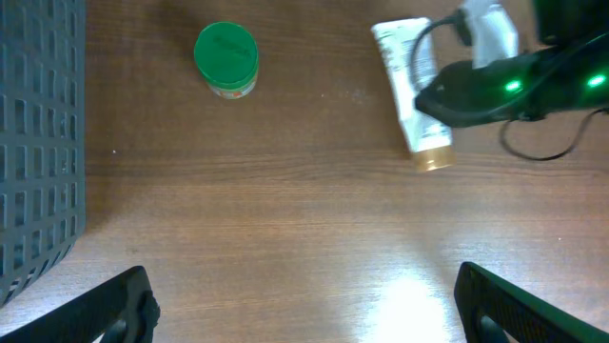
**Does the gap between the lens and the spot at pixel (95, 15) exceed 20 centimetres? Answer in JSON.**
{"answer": true}

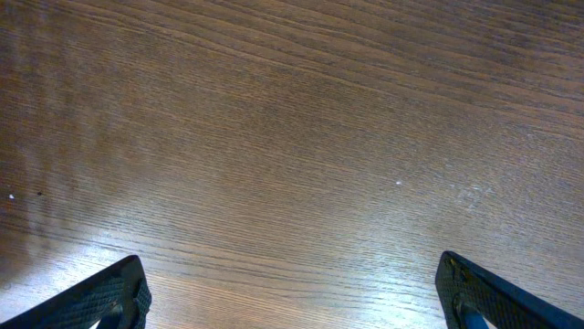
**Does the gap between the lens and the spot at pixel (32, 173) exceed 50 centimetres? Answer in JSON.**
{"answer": false}

